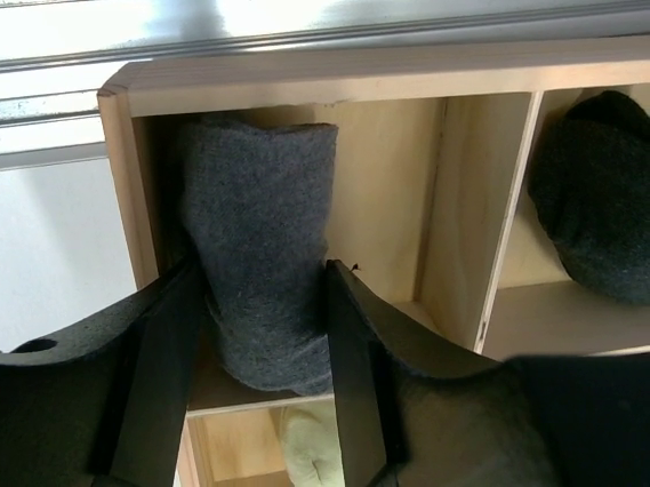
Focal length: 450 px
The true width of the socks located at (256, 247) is 3.7 cm.
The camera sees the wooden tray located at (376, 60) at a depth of 13.1 cm.
